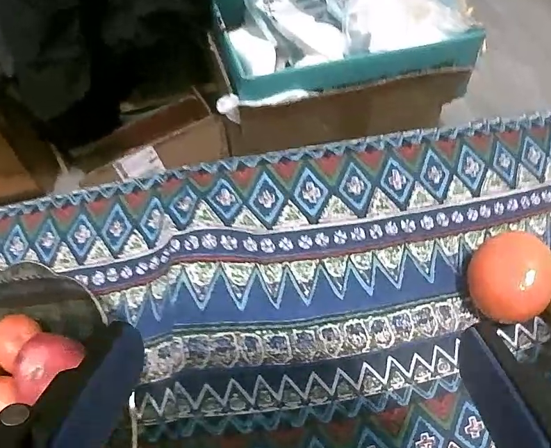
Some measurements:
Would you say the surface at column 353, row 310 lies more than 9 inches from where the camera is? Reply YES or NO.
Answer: YES
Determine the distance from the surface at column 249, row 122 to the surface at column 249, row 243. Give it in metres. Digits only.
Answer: 0.25
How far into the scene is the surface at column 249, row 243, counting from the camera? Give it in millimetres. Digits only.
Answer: 318
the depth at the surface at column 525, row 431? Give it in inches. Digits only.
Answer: 3
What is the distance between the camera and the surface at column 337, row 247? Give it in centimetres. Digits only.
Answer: 32
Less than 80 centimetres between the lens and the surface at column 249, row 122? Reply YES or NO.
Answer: YES
